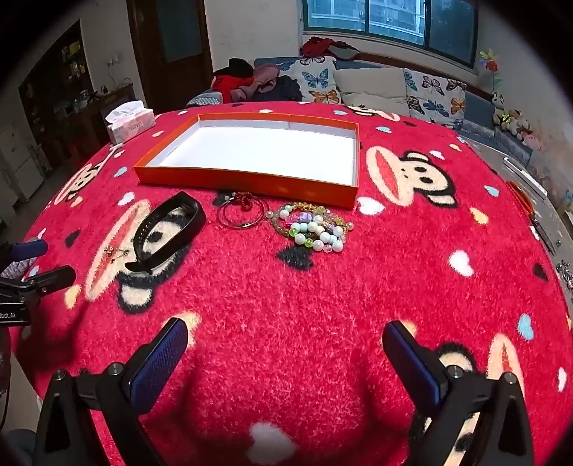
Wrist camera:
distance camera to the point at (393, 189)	0.27 metres
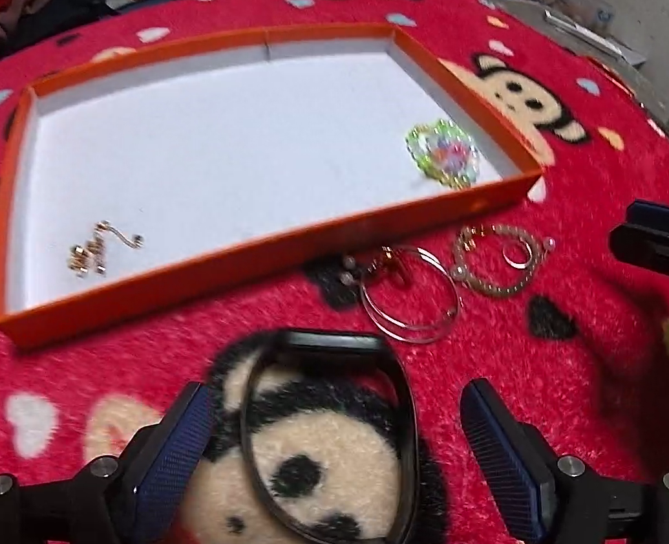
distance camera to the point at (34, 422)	0.13 metres
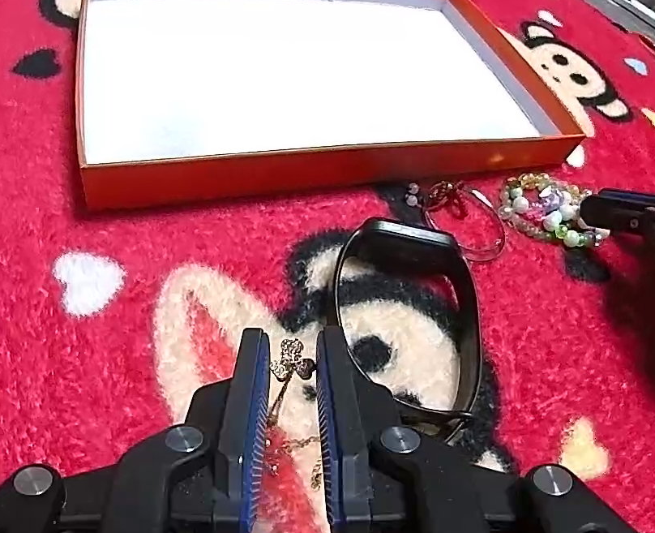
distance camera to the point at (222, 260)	0.21 metres
